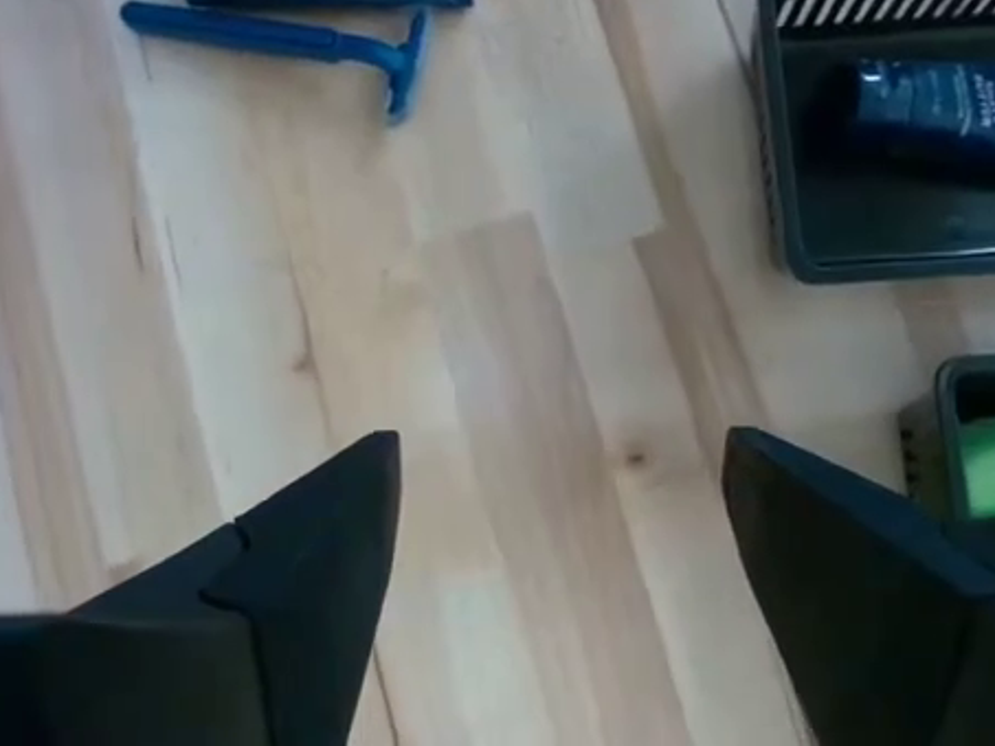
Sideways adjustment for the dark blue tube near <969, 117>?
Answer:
Right: 13.7 cm
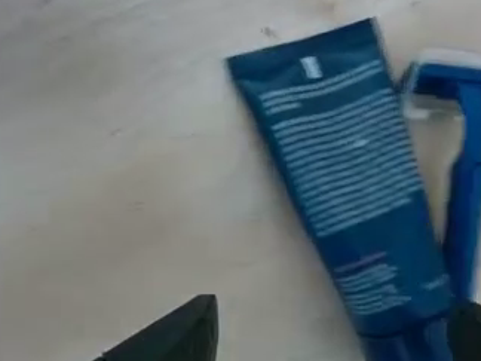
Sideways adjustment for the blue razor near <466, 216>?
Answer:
Right: 4.4 cm
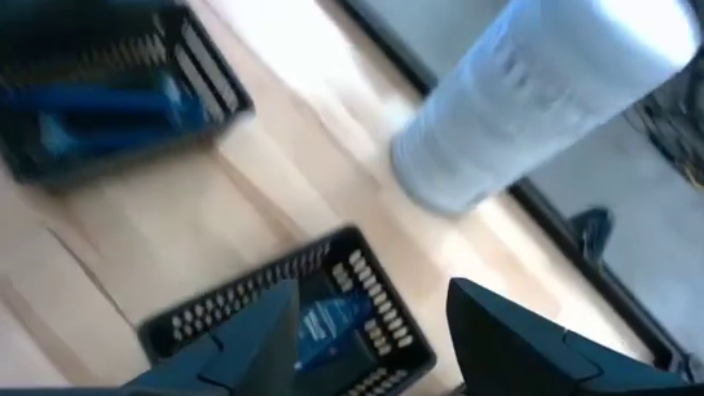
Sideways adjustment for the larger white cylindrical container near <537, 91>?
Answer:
Right: 11.3 cm
